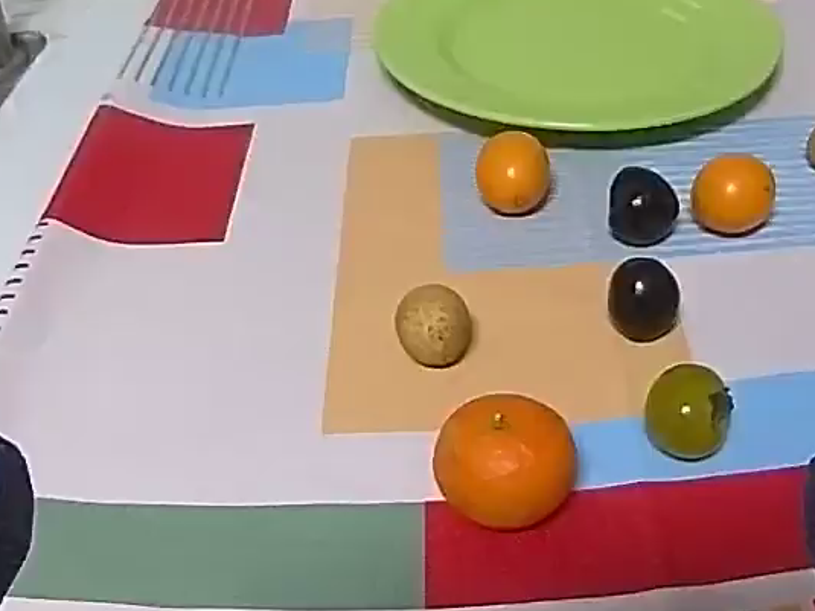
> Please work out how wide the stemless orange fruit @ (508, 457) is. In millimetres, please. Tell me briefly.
Width-wise, the stemless orange fruit @ (508, 457) comes in at 40 millimetres.
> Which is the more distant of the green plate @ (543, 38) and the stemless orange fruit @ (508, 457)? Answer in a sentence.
Depth comparison of the green plate @ (543, 38) and the stemless orange fruit @ (508, 457): the farther is the green plate.
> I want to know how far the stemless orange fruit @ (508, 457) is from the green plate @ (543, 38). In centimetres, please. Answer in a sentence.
The straight-line distance between the stemless orange fruit @ (508, 457) and the green plate @ (543, 38) is 30.4 centimetres.
